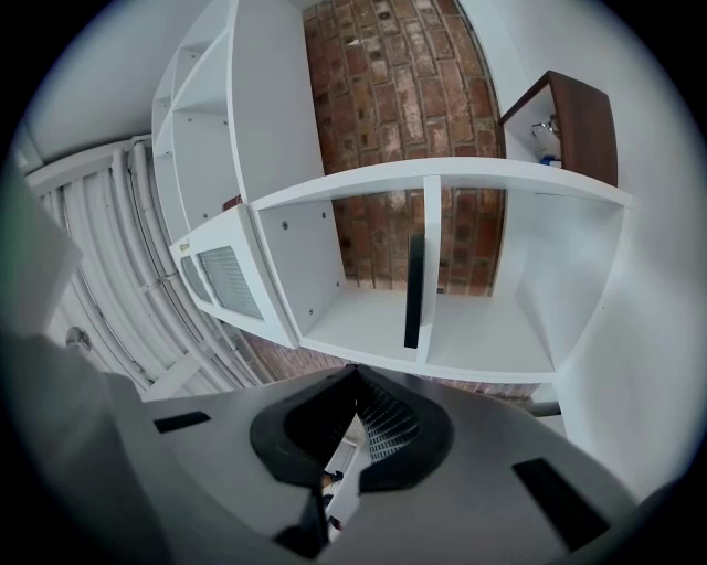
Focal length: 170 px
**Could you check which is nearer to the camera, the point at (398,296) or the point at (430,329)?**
The point at (430,329)

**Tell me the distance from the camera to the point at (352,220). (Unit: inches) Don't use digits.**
Nineteen inches

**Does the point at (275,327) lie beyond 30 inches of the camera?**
No

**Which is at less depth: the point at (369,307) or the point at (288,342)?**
The point at (288,342)

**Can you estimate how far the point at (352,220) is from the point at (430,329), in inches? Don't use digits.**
Fifteen inches

